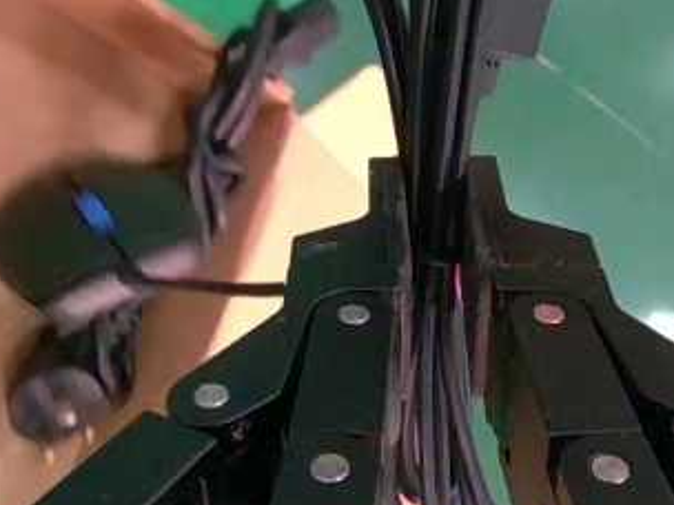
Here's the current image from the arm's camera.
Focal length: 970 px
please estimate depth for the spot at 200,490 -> 97mm from the camera.
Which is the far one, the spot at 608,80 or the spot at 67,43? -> The spot at 608,80 lies farther out.
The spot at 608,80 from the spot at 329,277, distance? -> 1815mm or so.
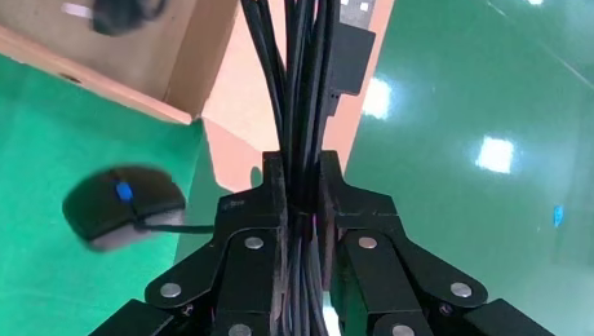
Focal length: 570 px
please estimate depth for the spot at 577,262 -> 984mm from the camera.
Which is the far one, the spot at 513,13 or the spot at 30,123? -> The spot at 513,13 lies farther out.
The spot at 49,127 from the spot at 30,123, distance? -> 13mm or so.
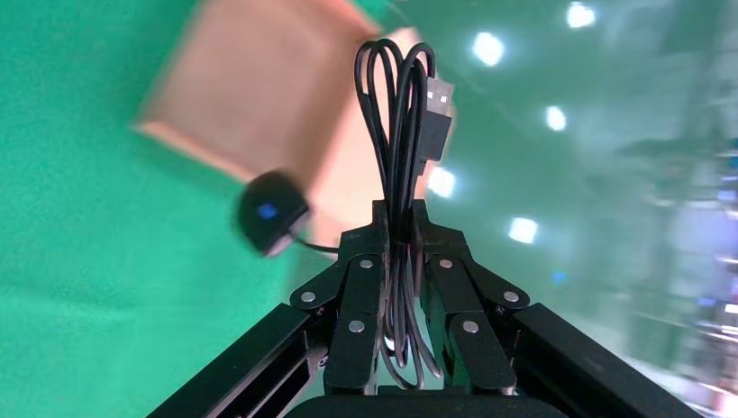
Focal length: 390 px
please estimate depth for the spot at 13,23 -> 308mm from the camera.
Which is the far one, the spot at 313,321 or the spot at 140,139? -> The spot at 140,139 lies farther out.
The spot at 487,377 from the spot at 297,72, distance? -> 433mm or so.
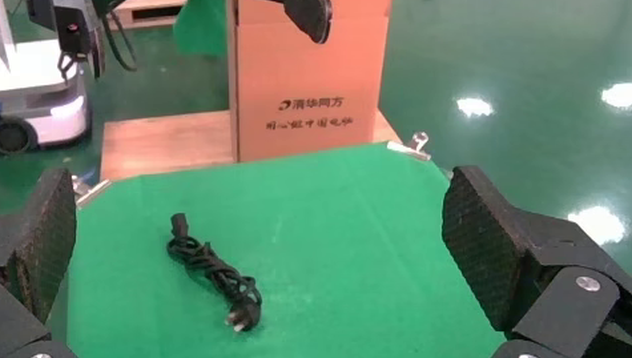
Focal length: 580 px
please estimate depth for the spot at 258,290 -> 748mm from the camera.
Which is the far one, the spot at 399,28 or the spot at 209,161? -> The spot at 399,28 lies farther out.
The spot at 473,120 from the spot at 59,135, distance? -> 1669mm or so.
